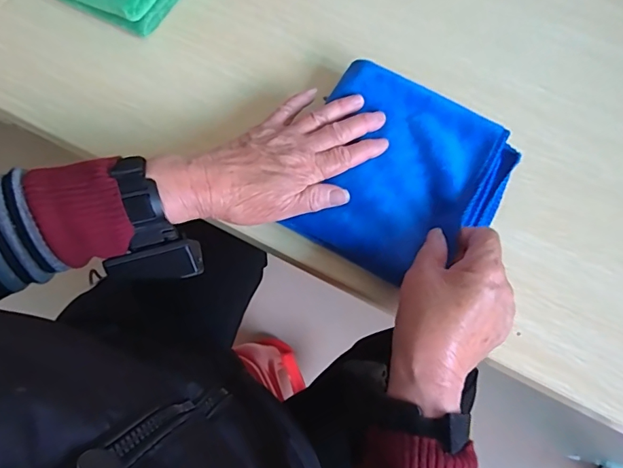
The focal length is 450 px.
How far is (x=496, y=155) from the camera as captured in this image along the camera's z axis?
38.3 cm

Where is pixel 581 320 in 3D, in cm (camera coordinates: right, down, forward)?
(22.4, 7.2, 37.7)

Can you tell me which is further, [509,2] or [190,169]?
[509,2]

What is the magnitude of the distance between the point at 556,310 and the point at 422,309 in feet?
0.530

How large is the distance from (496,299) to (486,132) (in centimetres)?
16.2

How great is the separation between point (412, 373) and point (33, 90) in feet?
1.403

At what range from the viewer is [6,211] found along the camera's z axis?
0.290m

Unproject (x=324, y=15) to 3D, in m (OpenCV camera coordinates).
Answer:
(0.013, -0.228, 0.482)

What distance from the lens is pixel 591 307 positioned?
1.252 feet

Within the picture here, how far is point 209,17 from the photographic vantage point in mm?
468

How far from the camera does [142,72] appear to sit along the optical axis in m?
0.438

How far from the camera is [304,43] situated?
0.464 meters

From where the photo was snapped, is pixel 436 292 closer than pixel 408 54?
Yes

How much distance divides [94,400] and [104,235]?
16.8cm

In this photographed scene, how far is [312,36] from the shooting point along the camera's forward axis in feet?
1.543

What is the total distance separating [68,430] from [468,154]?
1.121 feet

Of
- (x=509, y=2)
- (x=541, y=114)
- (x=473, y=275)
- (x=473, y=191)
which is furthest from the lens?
(x=509, y=2)

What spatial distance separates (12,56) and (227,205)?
0.985 feet

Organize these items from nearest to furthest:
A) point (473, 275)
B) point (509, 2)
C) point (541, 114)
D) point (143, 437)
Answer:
point (143, 437) < point (473, 275) < point (541, 114) < point (509, 2)

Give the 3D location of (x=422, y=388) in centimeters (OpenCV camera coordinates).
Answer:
(6.6, 9.3, 26.9)

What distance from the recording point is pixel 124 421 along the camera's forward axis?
0.603 ft

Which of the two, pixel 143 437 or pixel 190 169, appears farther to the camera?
pixel 190 169

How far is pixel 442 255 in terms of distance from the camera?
32.9 centimetres
